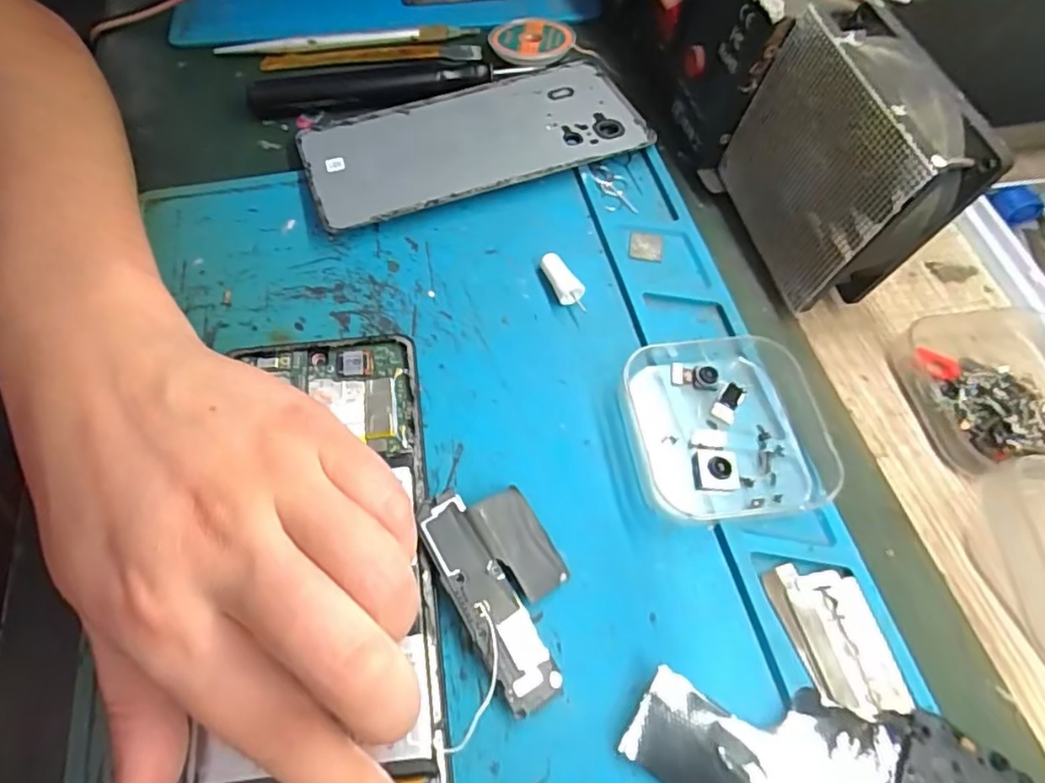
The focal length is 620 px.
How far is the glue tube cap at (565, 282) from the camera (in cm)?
25.4
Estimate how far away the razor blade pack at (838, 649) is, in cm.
18.6
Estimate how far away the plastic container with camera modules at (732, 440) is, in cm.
21.7
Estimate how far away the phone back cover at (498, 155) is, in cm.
29.7
